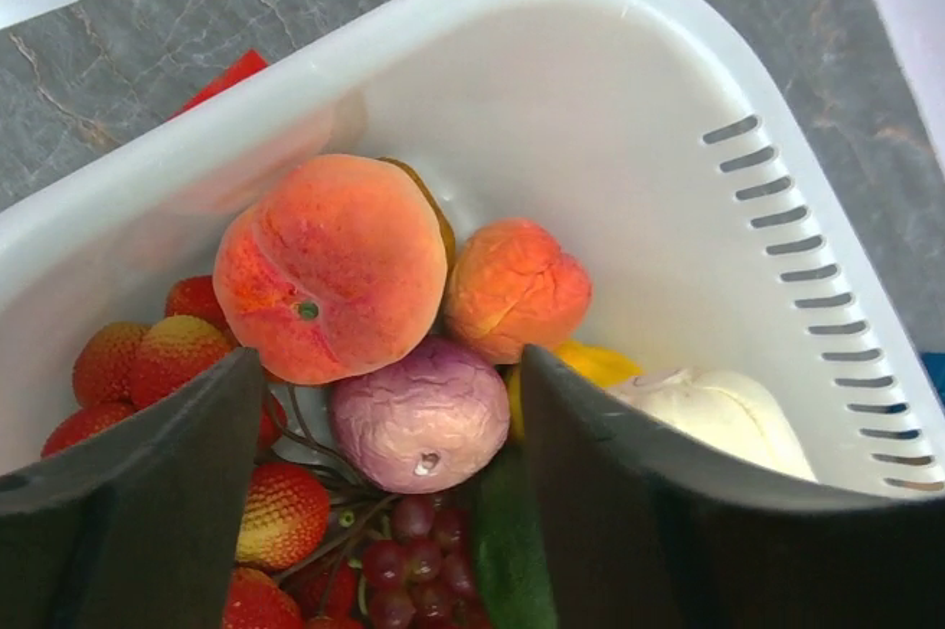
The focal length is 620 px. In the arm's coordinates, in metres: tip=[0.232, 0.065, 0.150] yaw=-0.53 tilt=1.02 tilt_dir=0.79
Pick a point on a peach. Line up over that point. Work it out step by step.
Peach: pixel (329, 272)
Going straight down, the gripper lands at: (322, 358)
Error right in the picture ≈ -0.002 m
Error up in the picture ≈ 0.025 m
Picture right, in the arm's axes = (cos(yaw), sin(yaw)) = (cos(-0.53), sin(-0.53)) = (0.863, -0.506)
Picture up, in the arm's axes = (-sin(yaw), cos(yaw)) = (0.506, 0.863)
Move = error right * picture right + error up * picture up = -0.002 * (0.863, -0.506) + 0.025 * (0.506, 0.863) = (0.011, 0.023) m
Goal = tip + move = (0.232, 0.065) + (0.011, 0.023) = (0.243, 0.088) m
Distance to move = sqrt(0.011^2 + 0.023^2) = 0.025 m
Lined up already (within 0.02 m)? 0.025 >= 0.02, so no
